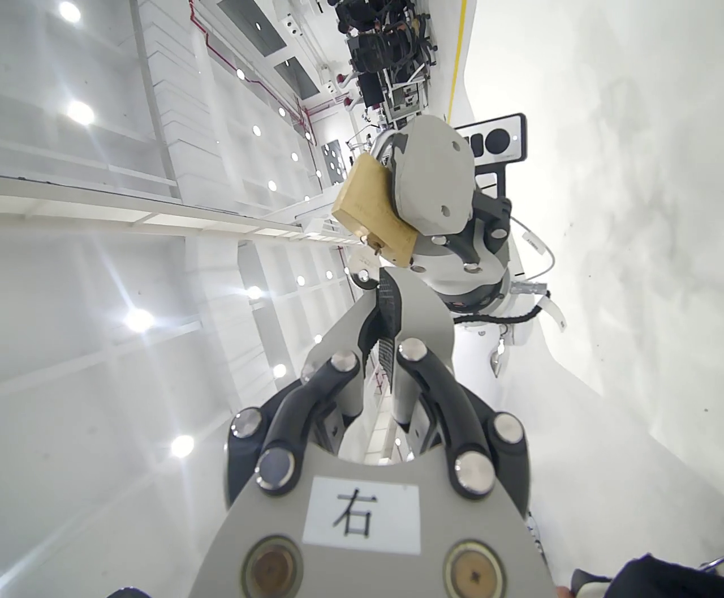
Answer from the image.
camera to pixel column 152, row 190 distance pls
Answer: 3.48 m
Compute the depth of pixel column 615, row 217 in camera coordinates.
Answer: 0.27 m
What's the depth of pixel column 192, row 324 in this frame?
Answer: 3.63 m
